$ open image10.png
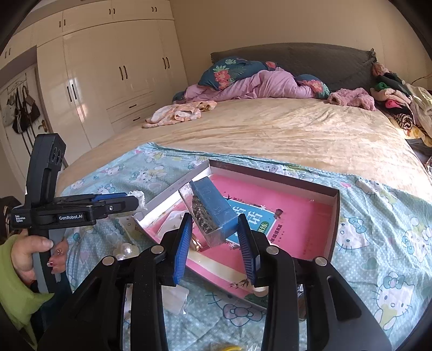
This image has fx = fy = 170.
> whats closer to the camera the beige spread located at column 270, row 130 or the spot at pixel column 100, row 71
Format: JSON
{"answer": "beige spread located at column 270, row 130"}
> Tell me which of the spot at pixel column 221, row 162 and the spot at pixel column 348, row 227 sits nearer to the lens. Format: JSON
{"answer": "spot at pixel column 348, row 227"}
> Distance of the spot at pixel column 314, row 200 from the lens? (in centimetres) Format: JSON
{"answer_cm": 26.7}
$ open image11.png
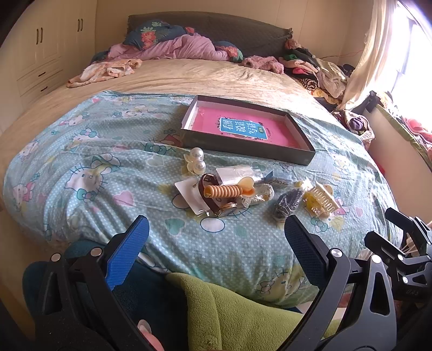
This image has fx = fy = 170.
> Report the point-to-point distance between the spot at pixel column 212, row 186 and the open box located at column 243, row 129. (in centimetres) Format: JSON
{"answer_cm": 23.6}
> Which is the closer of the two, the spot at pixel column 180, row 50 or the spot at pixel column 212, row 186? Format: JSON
{"answer": "spot at pixel column 212, row 186"}
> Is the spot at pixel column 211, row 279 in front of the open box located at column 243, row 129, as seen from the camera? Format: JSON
{"answer": true}
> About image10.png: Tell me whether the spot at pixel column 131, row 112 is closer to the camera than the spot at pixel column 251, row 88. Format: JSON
{"answer": false}
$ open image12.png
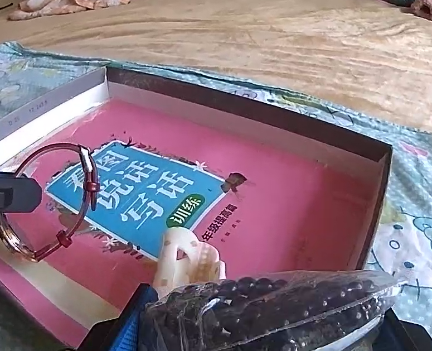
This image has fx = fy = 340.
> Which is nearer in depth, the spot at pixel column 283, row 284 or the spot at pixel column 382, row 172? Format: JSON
{"answer": "spot at pixel column 283, row 284"}
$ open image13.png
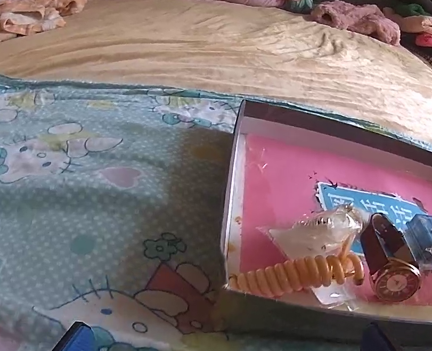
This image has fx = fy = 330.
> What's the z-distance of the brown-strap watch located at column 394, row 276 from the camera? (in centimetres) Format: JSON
{"answer_cm": 18.0}
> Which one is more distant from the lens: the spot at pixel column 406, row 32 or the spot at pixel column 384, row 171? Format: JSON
{"answer": "spot at pixel column 406, row 32"}
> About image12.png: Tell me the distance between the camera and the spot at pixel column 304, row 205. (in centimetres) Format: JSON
{"answer_cm": 23.0}
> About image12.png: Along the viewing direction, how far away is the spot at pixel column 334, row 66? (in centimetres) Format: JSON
{"answer_cm": 46.1}
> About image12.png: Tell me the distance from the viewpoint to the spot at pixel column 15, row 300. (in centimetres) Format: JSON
{"answer_cm": 13.2}
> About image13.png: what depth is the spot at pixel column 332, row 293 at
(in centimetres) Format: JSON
{"answer_cm": 17.3}
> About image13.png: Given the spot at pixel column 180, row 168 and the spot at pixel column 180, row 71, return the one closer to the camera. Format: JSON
{"answer": "spot at pixel column 180, row 168"}
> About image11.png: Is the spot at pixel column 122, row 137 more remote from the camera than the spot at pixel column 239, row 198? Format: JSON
{"answer": true}
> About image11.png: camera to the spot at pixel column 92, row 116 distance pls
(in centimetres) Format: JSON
{"answer_cm": 38.0}
